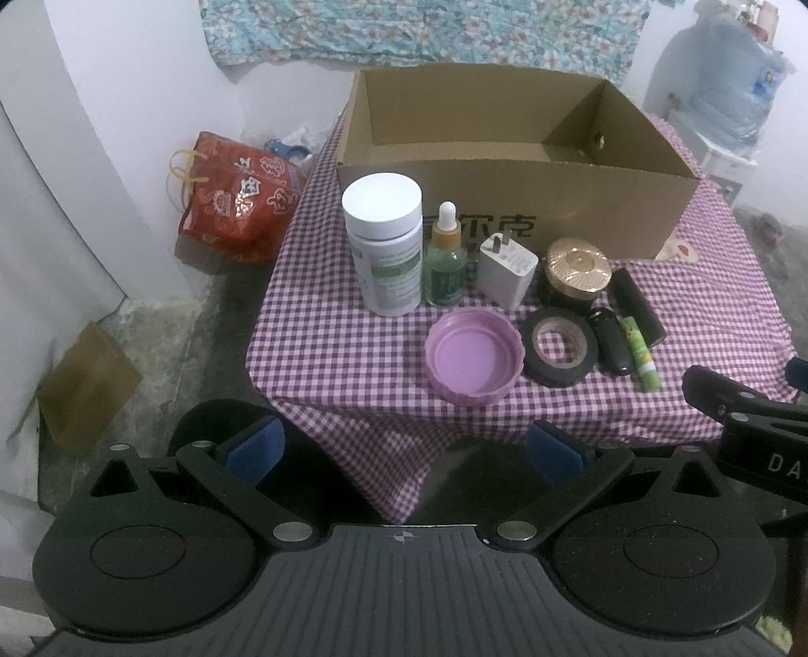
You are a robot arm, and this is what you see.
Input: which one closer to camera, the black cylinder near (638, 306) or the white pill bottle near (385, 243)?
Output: Looks like the white pill bottle.
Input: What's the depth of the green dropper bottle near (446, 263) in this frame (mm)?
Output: I'd say 258 millimetres.
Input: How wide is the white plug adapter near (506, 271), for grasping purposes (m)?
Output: About 0.04 metres, judging by the image.
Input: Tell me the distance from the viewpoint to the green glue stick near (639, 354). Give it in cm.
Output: I'd estimate 26 centimetres.
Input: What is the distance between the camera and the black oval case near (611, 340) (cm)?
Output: Roughly 26 centimetres.
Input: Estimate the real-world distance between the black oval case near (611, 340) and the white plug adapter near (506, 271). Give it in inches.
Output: The distance is about 4 inches.
